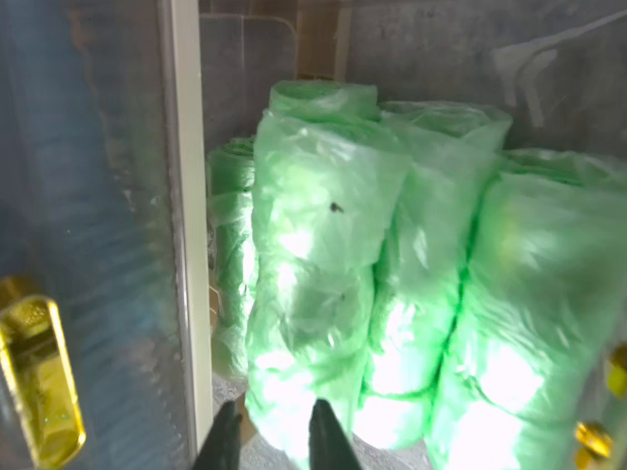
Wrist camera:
If the gripper traveled in a straight line from the camera to each object, which trip would be shorter, the bright green roll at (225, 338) or the gold handle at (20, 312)? the gold handle
Is it correct to say that the bright green roll sits farther from the camera than the gold handle? yes
Which side of the bright green roll, right or left from the camera's view, is farther from the gold handle for a hand to reach in? right
In a photo editor, should I drag the bright green roll left or right to bring it horizontally closer to the gold handle? left
